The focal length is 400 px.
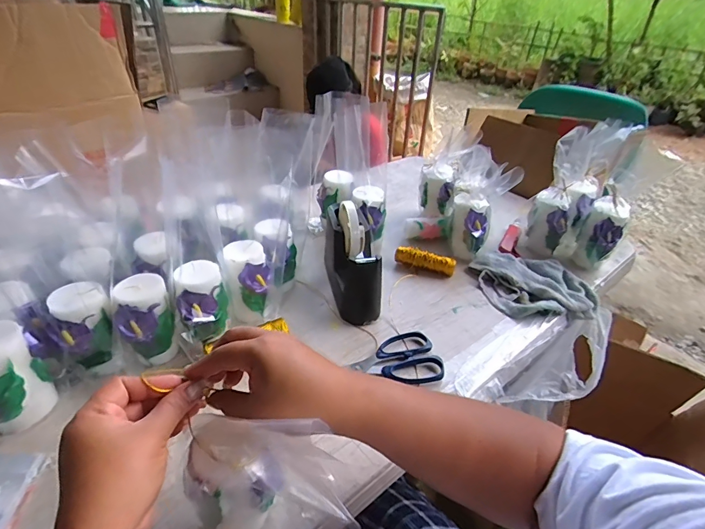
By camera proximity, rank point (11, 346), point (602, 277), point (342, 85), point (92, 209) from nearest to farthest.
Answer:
point (11, 346)
point (92, 209)
point (602, 277)
point (342, 85)

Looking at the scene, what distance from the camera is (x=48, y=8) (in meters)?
0.556

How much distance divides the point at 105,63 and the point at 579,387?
923 millimetres

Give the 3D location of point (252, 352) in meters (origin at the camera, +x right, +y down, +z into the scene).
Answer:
(-0.071, 0.063, 0.285)

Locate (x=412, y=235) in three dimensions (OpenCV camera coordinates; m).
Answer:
(0.112, -0.055, 0.747)

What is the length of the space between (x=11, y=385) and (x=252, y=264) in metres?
0.265

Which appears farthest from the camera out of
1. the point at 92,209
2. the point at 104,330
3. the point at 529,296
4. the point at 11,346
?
the point at 529,296

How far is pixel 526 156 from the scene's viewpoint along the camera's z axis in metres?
1.003

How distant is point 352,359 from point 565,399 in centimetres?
36.6

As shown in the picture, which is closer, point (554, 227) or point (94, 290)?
point (94, 290)

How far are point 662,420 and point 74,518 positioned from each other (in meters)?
1.052

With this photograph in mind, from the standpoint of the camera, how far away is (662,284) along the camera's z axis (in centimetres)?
193.6

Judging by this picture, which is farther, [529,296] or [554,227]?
[554,227]

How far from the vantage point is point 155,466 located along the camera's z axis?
0.850 feet

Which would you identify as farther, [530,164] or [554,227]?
[530,164]

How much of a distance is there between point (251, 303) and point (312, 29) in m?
2.315

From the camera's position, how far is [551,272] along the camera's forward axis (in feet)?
2.116

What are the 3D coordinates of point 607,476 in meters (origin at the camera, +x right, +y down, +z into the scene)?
(0.171, 0.142, 0.269)

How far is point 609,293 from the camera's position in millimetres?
1879

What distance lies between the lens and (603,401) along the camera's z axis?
2.975 feet

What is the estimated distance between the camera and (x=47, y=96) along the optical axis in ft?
1.964

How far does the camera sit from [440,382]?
48.8 centimetres

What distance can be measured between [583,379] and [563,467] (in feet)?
1.400
